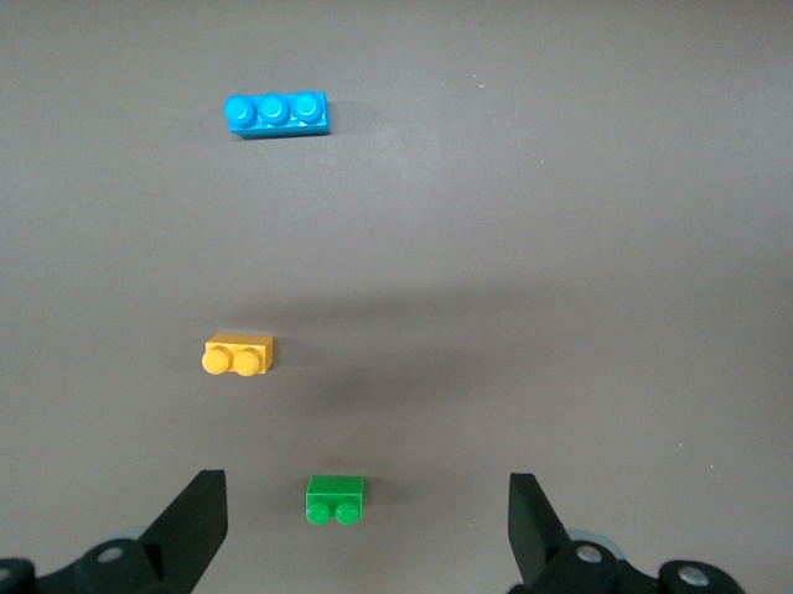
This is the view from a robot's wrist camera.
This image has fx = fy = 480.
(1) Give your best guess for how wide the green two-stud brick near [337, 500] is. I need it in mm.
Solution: 65 mm
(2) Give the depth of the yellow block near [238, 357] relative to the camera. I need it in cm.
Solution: 48.5 cm
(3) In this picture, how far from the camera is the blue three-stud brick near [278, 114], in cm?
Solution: 44.6 cm
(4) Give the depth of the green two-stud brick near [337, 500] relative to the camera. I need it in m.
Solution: 0.535 m
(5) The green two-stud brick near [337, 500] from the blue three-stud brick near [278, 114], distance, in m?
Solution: 0.410 m
